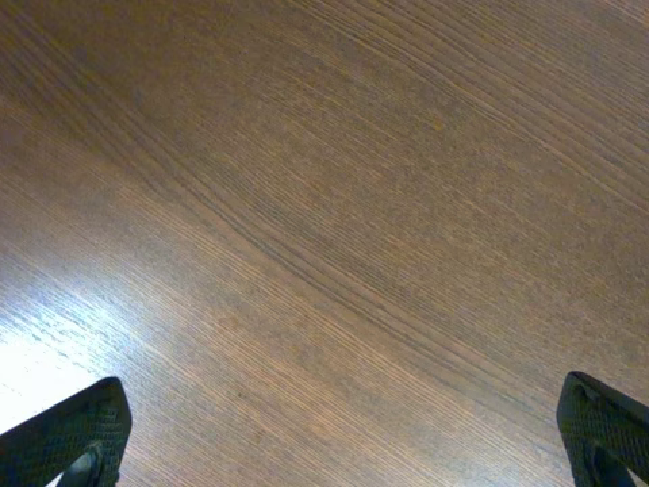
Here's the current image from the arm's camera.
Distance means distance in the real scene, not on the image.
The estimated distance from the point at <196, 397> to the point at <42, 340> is 5.2 inches.
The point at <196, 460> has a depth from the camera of 13.0 inches.
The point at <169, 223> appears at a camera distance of 13.1 inches.
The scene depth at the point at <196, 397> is 13.0 inches.
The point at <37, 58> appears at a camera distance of 13.8 inches.
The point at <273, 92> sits 12.6 inches from the camera.
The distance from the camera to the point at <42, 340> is 13.8 inches.
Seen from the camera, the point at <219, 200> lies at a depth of 12.9 inches.
